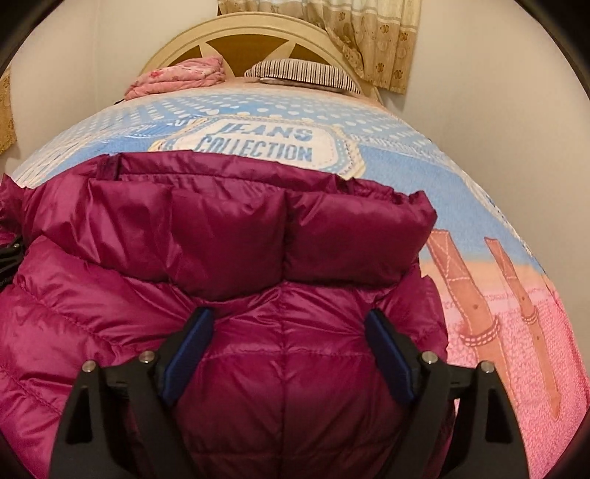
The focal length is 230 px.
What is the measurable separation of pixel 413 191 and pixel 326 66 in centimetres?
118.9

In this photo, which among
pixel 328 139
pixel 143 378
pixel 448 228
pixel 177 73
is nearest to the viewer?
pixel 143 378

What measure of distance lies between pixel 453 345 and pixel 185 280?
0.192 metres

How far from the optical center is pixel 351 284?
0.443ft

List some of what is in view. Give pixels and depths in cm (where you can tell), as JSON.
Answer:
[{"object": "striped pillow", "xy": [302, 72], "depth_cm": 94.8}, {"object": "folded pink quilt", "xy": [177, 75], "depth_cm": 82.6}, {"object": "magenta puffer jacket", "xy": [228, 236]}, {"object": "headboard", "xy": [236, 37]}, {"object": "wide bed", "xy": [405, 147], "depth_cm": 43.6}]

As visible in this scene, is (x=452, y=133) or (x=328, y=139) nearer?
(x=328, y=139)

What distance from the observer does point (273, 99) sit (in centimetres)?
61.6

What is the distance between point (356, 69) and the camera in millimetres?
1087

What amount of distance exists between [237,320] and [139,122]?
1.920ft

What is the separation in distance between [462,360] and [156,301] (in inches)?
8.51

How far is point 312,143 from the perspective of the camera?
342mm

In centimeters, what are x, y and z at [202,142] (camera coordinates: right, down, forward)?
(-13.4, -17.2, 30.7)

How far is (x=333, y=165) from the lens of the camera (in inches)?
11.46

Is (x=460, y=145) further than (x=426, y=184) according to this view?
Yes

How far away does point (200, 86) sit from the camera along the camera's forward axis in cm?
88.4

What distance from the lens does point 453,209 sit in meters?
0.269

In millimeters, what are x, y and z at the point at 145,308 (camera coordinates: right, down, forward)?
(-83, 33, 110)

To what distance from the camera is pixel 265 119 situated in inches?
16.59
